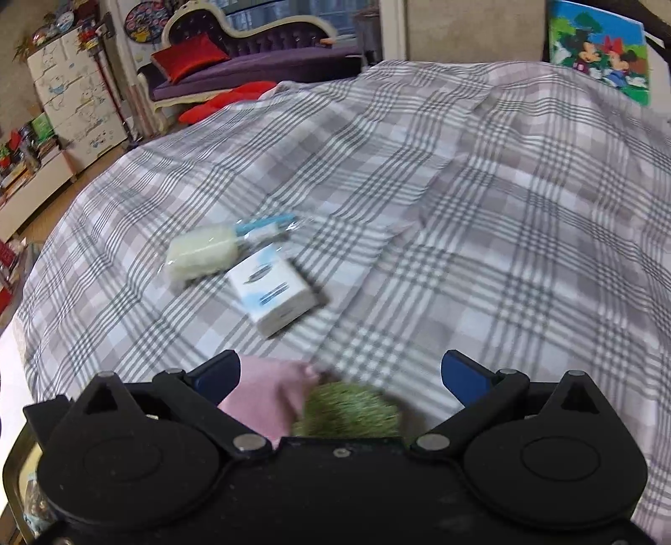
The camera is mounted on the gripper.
Operator: The spot at (220, 520) and the wrapped sponge brush at (206, 252): distance (millimeters)? Reply in plain English.
Robot: The estimated distance from the wrapped sponge brush at (206, 252) to the spot at (220, 520) is 292 mm.
Operator: In terms of distance from the camera, by what margin does the spot at (346, 19) exceed the wrapped sponge brush at (206, 252) (millimeters)? Reply in plain English.
Robot: Along the depth axis, the spot at (346, 19) lies beyond the wrapped sponge brush at (206, 252) by 994 mm.
Operator: So how far is the bed at (461, 210) from the tissue pack at (275, 291) (millimeters)? Reply in plain English.
Robot: The 3D distance between the bed at (461, 210) and the tissue pack at (275, 291) comes to 211 mm.
Operator: Depth estimate for the tissue pack at (275, 291), please. (in millimeters) Reply in plain English.
Robot: The camera sees the tissue pack at (275, 291) at a depth of 238 mm.
Operator: From this vantage point, how far off is the bed at (461, 210) (millimeters)? Reply in plain English.
Robot: The bed at (461, 210) is at a depth of 313 mm.
Operator: What's the depth to the spot at (157, 57) (millimeters)? Reply in plain English.
Robot: Looking through the camera, the spot at (157, 57) is about 1333 mm away.
